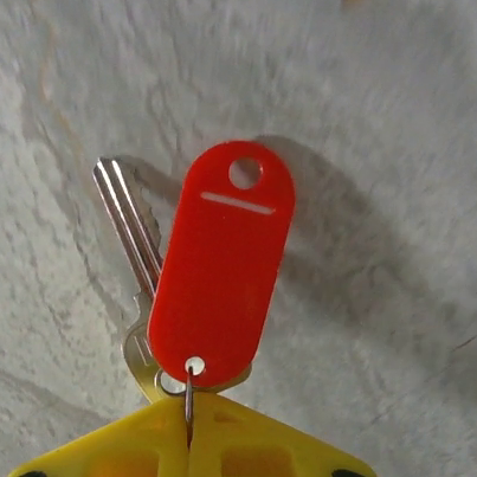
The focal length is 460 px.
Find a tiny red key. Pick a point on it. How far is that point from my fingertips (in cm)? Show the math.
Where the fingertips would meet: at (189, 420), depth ≈ 9.3 cm
Tiny red key: at (231, 227), depth ≈ 8.6 cm
Forward = object depth − fingertip depth = 8.6 − 9.3 = -0.7 cm
Right of the fingertips ≈ 0.8 cm
Down from the fingertips ≈ -3.9 cm
Straight-line distance = √(forward² + right² + down²) = √((-0.7)² + 0.8² + (-3.9)²) = 4.0 cm
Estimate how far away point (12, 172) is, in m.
0.100
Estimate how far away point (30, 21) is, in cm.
8.8
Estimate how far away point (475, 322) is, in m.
0.097
